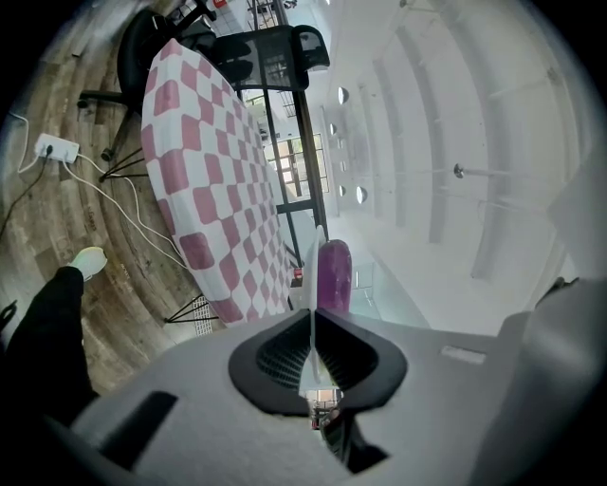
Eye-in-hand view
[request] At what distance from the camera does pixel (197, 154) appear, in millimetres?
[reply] 273
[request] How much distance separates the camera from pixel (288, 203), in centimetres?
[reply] 97.6
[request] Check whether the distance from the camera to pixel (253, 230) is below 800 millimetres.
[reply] yes
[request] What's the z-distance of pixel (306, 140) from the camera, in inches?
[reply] 31.3
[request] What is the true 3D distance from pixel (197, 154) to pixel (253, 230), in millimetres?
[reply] 341
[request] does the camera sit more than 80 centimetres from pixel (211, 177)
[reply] no
